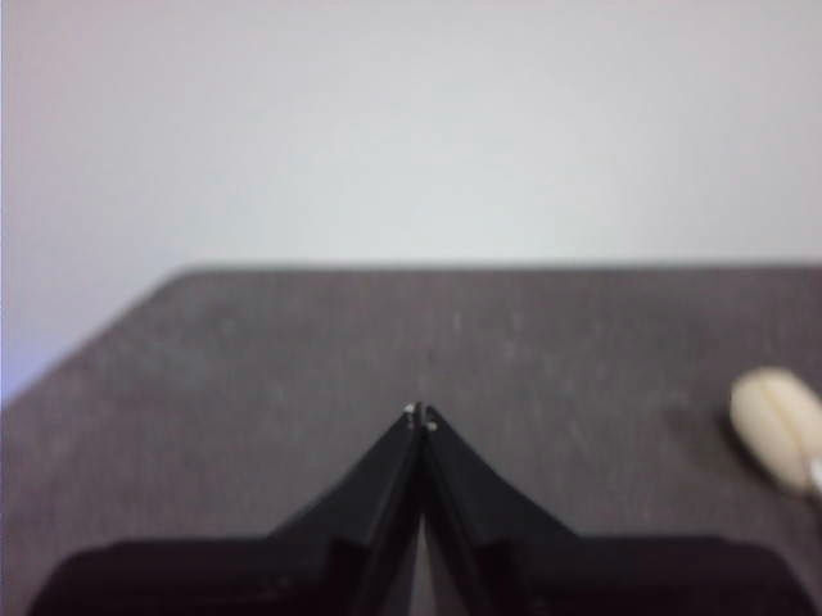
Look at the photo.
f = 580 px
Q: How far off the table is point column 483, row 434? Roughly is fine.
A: 0mm
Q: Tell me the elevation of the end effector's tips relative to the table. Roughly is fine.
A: 174mm
